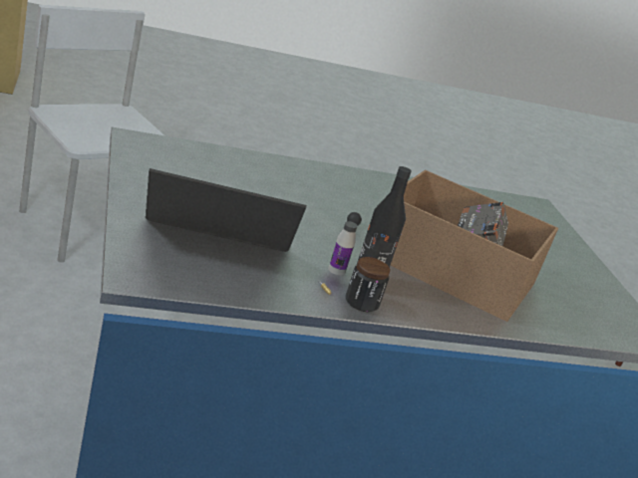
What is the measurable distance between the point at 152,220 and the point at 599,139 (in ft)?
17.093

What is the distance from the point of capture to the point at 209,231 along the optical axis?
208.6 cm

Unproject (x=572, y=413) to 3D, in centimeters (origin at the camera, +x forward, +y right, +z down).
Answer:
(168.7, 48.6, 33.5)

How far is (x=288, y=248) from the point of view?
6.900 feet

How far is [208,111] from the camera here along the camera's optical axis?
16.592 ft

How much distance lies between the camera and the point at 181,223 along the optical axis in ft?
6.796

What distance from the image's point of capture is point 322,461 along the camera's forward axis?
1.633 m

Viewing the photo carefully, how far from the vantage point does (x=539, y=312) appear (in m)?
2.182

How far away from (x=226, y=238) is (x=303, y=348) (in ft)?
2.181

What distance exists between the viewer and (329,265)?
209.4cm

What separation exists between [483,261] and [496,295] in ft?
0.288

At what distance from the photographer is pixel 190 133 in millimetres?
4698

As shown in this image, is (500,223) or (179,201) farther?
(500,223)

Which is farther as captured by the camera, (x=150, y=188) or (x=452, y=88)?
(x=452, y=88)

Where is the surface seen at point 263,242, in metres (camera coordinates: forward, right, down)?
(2.095, -0.132, 0.008)

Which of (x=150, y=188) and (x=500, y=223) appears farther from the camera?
(x=500, y=223)

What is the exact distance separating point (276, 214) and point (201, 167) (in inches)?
20.34
